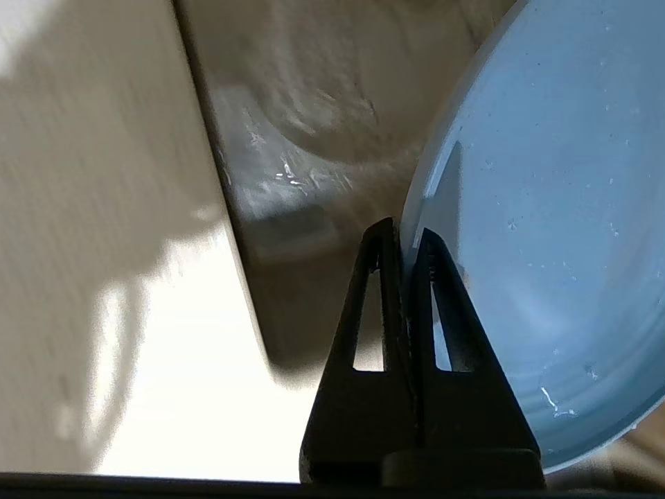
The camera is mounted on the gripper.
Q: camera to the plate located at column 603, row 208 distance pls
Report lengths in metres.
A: 0.154 metres.
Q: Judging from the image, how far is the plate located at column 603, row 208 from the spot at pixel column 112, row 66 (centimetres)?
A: 21.5 centimetres.
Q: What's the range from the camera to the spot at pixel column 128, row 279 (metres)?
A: 0.229 metres.
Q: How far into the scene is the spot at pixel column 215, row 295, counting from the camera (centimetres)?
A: 24.4 centimetres.
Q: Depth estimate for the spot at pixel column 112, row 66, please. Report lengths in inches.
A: 8.3 inches.
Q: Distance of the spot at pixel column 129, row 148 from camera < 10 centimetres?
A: No.
